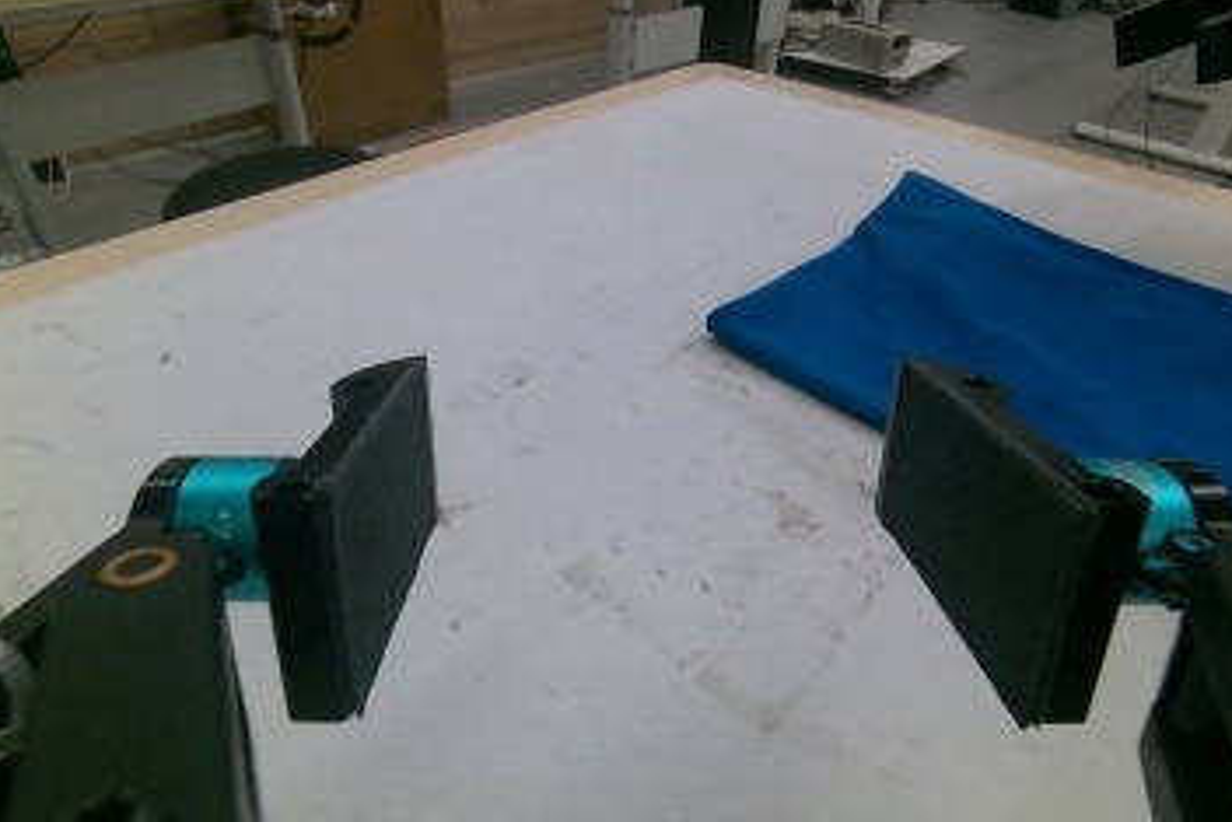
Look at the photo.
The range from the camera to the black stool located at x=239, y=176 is 107 centimetres.
